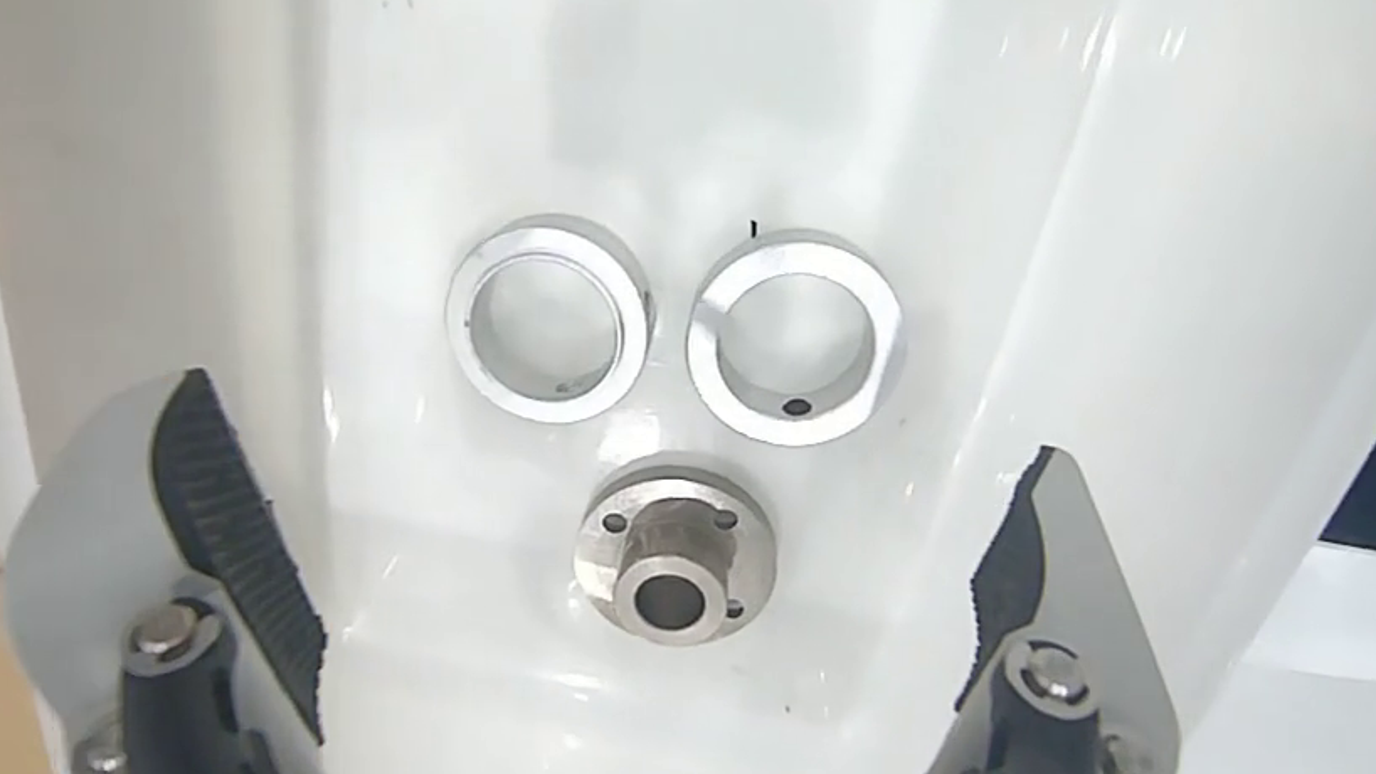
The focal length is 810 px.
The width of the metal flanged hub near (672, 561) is 2 in.
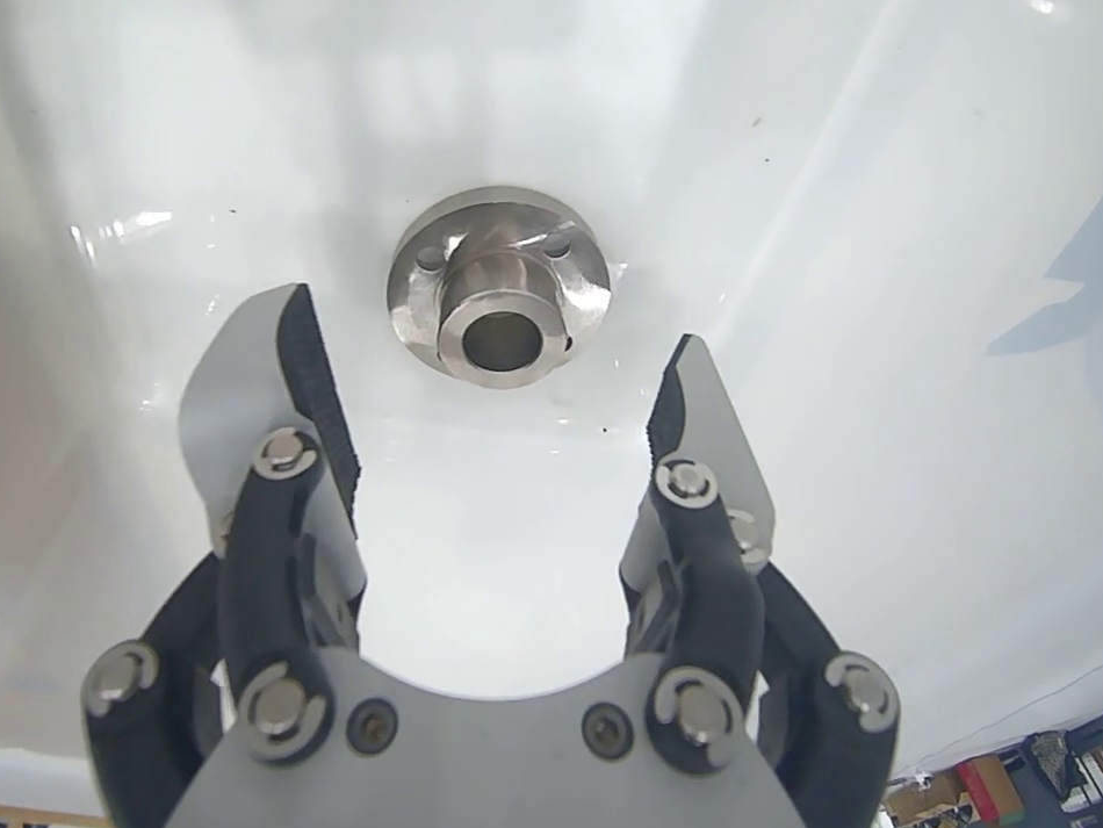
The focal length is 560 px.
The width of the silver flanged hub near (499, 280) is 2 in.
